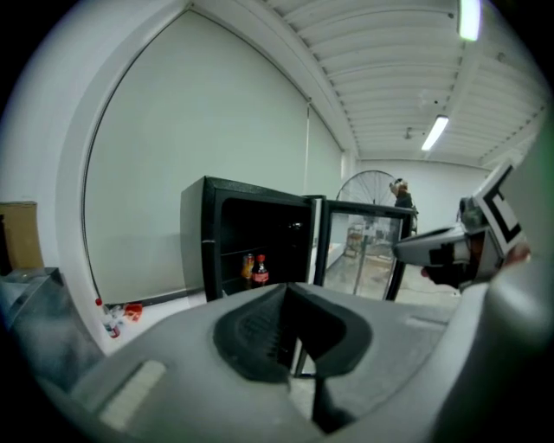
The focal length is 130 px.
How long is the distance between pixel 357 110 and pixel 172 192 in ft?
9.952

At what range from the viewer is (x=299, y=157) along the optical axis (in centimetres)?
143.1

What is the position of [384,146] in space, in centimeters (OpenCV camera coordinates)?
(271.8, -195.4, 269.4)

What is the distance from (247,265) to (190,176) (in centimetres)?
58.7

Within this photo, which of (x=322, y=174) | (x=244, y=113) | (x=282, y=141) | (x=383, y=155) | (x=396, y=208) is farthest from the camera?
(x=383, y=155)

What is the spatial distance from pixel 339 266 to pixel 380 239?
19.4 centimetres

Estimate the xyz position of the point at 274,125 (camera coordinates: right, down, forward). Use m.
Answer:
(-0.076, -0.883, 1.073)

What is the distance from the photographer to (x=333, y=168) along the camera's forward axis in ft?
8.049

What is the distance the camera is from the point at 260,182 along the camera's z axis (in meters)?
1.038

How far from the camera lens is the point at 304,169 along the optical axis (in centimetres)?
155.1

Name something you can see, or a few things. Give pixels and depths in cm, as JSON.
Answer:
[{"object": "soda bottle", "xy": [258, 271], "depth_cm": 45.8}]

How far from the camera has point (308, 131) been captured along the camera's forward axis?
156.5cm

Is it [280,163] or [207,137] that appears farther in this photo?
[280,163]

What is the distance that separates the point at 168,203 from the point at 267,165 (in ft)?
2.630

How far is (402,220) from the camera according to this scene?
16.22 inches

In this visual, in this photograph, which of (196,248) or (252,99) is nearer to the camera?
(196,248)

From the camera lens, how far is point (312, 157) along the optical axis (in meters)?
1.694

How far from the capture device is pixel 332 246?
0.469 m
